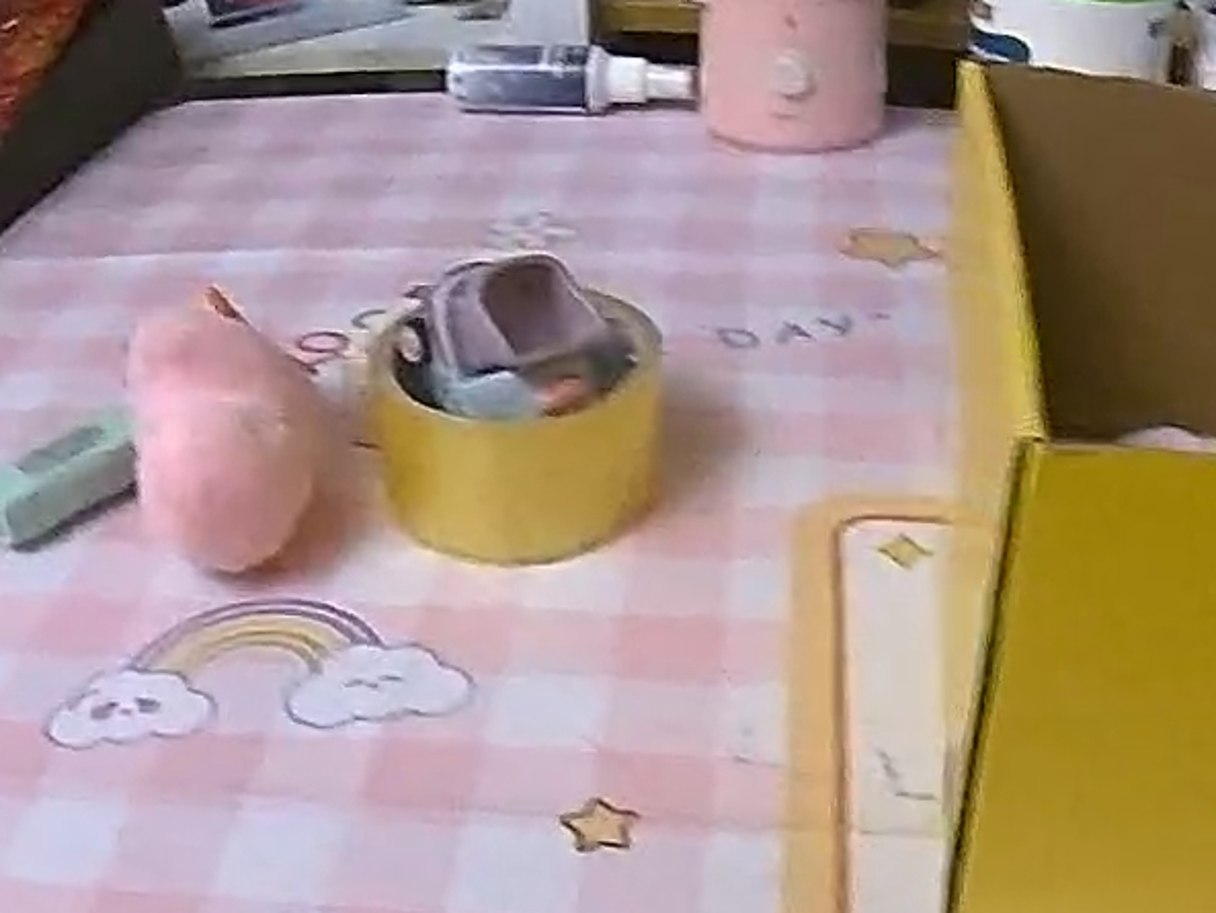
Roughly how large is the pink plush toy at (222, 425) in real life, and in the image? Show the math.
True size ≈ 6.2 cm
Opposite edges: (146, 521), (286, 347)
Size in the image = √((286 − 146)² + (521 − 347)²) = 223 px
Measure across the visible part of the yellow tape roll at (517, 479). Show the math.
True size ≈ 7.7 cm
Opposite edges: (377, 450), (656, 418)
Size in the image = √((656 − 377)² + (450 − 418)²) = 281 px
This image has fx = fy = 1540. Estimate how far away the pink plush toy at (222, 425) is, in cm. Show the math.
Distance = focal length × true size / size in the image = 1540 × 6.2 / 223 = 42.8 cm
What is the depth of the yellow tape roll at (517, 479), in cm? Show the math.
Distance = focal length × true size / size in the image = 1540 × 7.7 / 281 = 42.2 cm
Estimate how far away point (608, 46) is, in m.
0.752
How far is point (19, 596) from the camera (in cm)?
41.3
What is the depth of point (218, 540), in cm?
40.0
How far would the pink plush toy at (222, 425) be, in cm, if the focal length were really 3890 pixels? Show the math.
Distance = focal length × true size / size in the image = 3890 × 6.2 / 223 = 108.2 cm
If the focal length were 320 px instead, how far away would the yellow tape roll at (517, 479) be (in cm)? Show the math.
Distance = focal length × true size / size in the image = 320 × 7.7 / 281 = 8.8 cm
